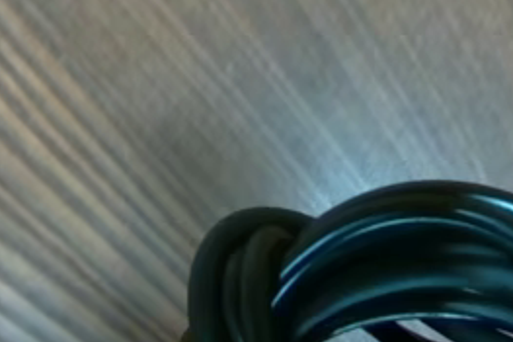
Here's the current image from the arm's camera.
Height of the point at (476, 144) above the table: 0.0 inches.
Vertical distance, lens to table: 6.2 inches.
